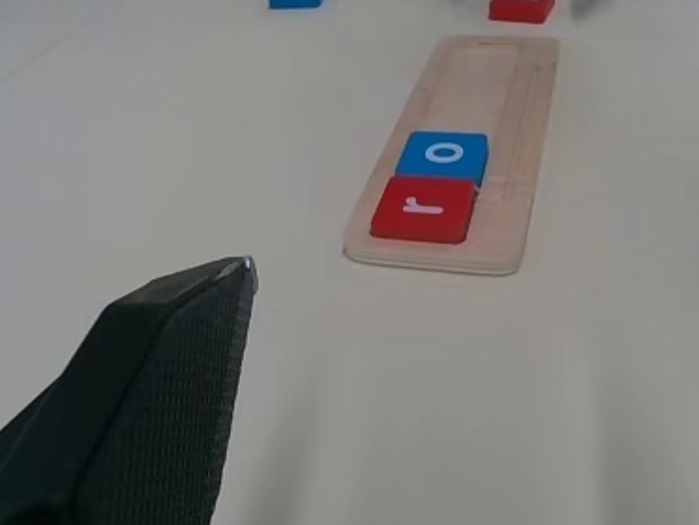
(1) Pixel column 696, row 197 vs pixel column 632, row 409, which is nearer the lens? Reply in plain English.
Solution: It looks like pixel column 632, row 409 is nearer.
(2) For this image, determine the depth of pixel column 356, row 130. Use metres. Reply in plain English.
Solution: About 0.324 meters.
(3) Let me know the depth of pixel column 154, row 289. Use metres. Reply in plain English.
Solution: Around 0.088 meters.
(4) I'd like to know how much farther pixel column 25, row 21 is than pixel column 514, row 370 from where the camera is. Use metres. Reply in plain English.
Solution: It's 0.287 meters deeper.
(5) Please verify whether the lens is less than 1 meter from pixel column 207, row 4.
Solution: Yes
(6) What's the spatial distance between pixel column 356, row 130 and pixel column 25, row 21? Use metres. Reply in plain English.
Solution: Just about 0.290 meters.
